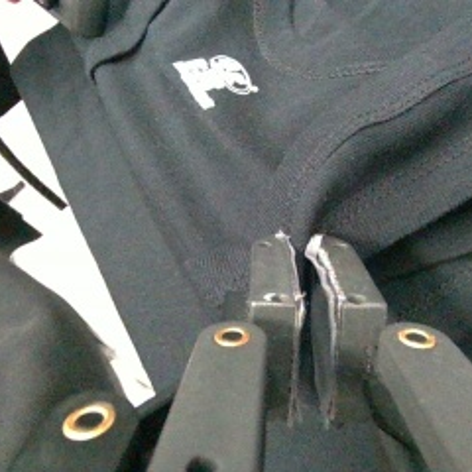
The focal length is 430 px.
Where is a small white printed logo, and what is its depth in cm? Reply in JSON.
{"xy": [213, 73], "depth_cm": 16.7}
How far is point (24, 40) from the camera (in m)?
0.277
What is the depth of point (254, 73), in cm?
16.2
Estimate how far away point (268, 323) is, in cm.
7.5
